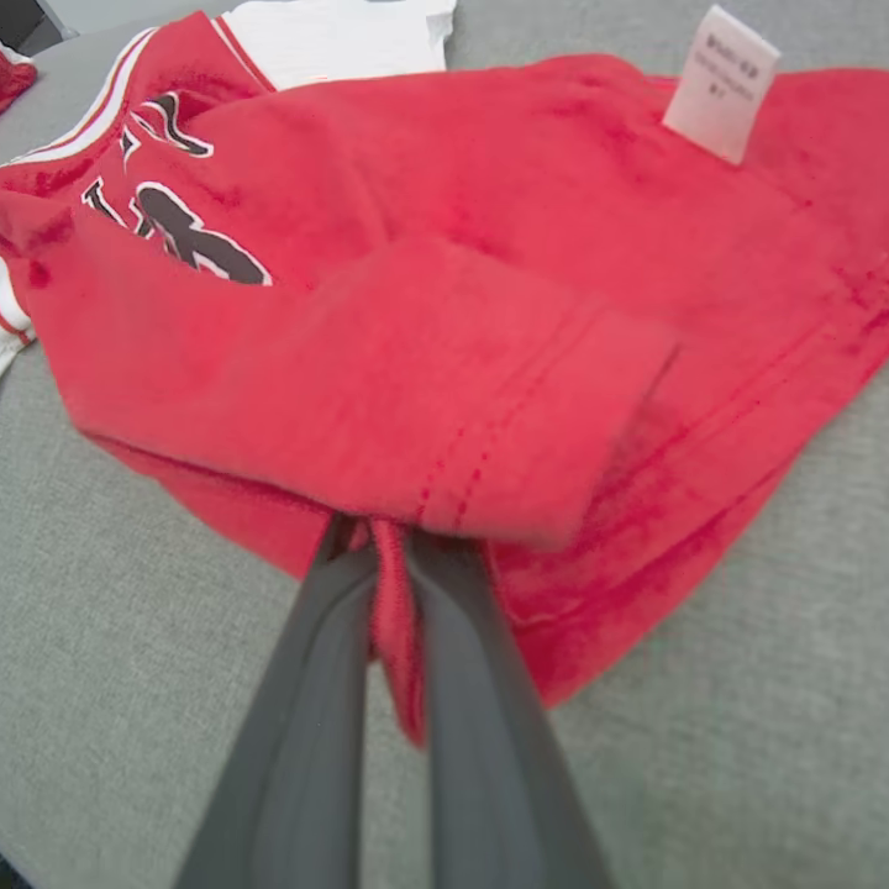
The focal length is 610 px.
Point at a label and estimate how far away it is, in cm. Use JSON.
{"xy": [727, 75], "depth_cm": 14.2}
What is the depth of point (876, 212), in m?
0.145
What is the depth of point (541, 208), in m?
0.172
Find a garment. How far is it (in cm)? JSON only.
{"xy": [414, 300], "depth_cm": 11.0}
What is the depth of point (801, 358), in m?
0.138
